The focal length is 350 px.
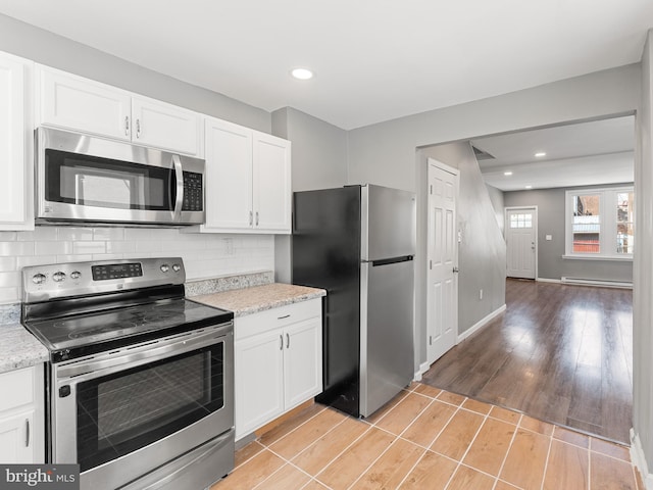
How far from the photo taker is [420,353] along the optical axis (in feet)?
11.0

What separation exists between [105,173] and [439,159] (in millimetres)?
3053

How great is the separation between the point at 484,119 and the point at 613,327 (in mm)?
4187

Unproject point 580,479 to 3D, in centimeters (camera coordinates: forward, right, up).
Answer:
(194, 142, -131)

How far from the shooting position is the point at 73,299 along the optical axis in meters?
1.87

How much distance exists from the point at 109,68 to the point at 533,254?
10.2 metres

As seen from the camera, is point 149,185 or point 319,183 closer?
point 149,185

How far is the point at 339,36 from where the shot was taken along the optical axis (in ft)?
6.30

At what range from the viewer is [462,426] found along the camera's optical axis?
97.7 inches

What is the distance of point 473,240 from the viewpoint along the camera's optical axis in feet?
15.6

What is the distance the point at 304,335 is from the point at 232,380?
0.69 metres

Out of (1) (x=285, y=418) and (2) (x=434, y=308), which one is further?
(2) (x=434, y=308)

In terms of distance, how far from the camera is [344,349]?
8.70 ft

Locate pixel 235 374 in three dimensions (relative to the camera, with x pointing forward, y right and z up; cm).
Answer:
(204, -54, -76)

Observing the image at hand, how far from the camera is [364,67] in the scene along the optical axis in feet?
7.50

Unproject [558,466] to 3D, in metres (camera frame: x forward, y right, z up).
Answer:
(2.05, 1.38, -1.31)

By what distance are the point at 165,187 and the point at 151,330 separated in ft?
2.82

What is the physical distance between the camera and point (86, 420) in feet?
4.71

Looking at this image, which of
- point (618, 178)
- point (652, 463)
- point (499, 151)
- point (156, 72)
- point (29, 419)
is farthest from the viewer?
point (618, 178)

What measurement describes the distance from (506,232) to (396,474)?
9422 millimetres

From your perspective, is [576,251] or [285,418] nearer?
[285,418]

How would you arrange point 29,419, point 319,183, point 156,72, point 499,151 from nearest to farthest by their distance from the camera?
point 29,419, point 156,72, point 319,183, point 499,151

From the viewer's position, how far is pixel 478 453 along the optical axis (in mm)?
2170
